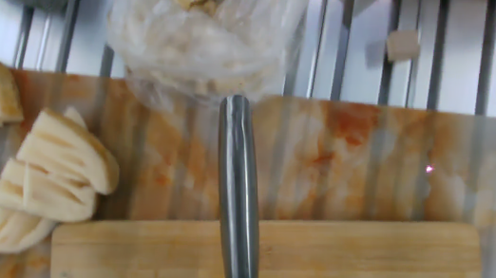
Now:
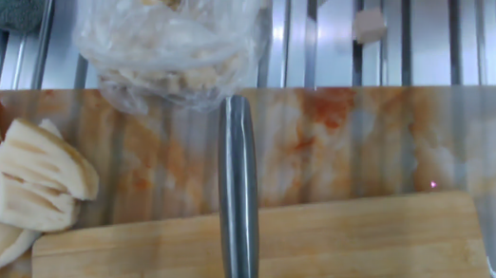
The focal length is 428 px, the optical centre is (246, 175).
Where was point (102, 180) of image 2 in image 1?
[122, 172]
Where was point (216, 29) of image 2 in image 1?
[251, 43]
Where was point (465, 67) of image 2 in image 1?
[490, 98]
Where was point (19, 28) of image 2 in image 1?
[45, 7]
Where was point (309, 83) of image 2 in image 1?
[335, 96]
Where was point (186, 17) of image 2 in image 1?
[223, 26]
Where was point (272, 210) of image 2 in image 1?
[286, 222]
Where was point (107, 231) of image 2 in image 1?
[126, 225]
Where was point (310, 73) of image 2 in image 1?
[337, 85]
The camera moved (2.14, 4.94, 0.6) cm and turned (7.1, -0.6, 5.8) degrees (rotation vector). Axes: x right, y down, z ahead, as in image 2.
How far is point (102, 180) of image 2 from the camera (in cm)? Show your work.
In image 1: (122, 172)
Lens distortion: small
With the camera's turn undone = (122, 172) rotated by (-7.1, 0.6, -5.8) degrees = (129, 238)
Parallax in y = 238 - 180 = 58 px
Pixels from centre = 238 - 175 = 63 px
Depth = (focal length * move down - pixels from centre * move ahead) / parallax = (428 * 4.94 - 63 * 0.6) / 58 = (2114.32 - 37.8) / 58 = 2076.52 / 58 = 35.8 cm
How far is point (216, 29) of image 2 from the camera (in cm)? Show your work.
In image 1: (251, 43)
Lens distortion: small
With the camera's turn undone = (251, 43) rotated by (-7.1, 0.6, -5.8) degrees = (245, 99)
Parallax in y = 99 - 29 = 70 px
Pixels from centre = 99 - 175 = -76 px
Depth = (focal length * move down - pixels from centre * move ahead) / parallax = (428 * 4.94 - (-76) * 0.6) / 70 = (2114.32 - (-45.6)) / 70 = 2159.92 / 70 = 30.9 cm
